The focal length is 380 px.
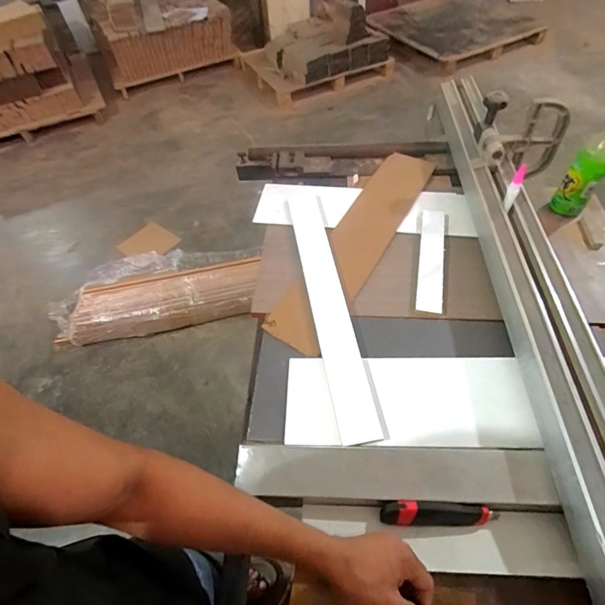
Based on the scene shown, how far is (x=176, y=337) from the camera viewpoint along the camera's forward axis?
1.660 m

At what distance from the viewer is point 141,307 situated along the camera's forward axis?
1601 millimetres

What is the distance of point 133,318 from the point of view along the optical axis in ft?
5.202

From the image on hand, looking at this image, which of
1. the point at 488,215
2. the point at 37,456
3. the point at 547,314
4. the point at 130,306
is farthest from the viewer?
the point at 130,306

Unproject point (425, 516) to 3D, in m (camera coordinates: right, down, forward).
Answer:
(0.165, 0.286, 0.503)

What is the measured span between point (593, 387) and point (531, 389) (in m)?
0.073

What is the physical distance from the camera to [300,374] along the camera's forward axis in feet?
2.160

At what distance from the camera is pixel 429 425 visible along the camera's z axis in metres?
0.583

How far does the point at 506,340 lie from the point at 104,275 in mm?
1658

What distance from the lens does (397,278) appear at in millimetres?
766

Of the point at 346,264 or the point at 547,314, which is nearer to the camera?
the point at 547,314

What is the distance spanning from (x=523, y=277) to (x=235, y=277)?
1243mm

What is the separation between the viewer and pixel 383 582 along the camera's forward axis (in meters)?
0.388

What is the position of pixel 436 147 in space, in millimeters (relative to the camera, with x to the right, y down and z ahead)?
(352, -407, 986)

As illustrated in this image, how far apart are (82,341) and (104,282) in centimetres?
27.6

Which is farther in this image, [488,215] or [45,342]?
[45,342]

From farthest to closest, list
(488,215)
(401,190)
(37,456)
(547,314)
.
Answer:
(401,190) > (488,215) > (547,314) > (37,456)

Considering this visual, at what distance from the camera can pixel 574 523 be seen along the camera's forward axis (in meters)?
0.464

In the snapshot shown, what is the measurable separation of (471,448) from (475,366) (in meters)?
0.139

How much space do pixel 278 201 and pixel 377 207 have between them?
0.238 meters

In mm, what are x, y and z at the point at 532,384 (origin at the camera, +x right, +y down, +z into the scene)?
(340, 121, 556)

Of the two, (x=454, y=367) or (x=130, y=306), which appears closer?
(x=454, y=367)

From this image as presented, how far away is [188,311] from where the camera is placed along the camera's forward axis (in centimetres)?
163.2
